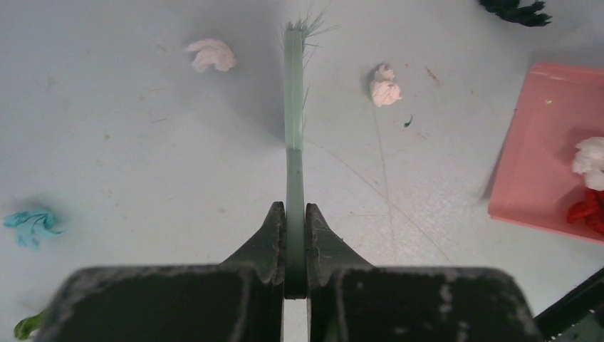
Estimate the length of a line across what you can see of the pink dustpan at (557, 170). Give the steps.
True size ≈ 15.2 cm
Endpoints: (545, 230), (579, 68)
Apparent size = √((579 − 545)² + (230 − 68)²) = 166 px
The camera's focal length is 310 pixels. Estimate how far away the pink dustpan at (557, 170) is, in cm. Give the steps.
Depth = focal length × true size ÷ apparent size = 310 × 15.2 ÷ 166 = 28.4 cm
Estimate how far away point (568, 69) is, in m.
0.270
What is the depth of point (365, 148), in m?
0.293
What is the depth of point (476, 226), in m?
0.306
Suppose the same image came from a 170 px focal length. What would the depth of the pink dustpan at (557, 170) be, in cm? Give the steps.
Depth = focal length × true size ÷ apparent size = 170 × 15.2 ÷ 166 = 15.6 cm
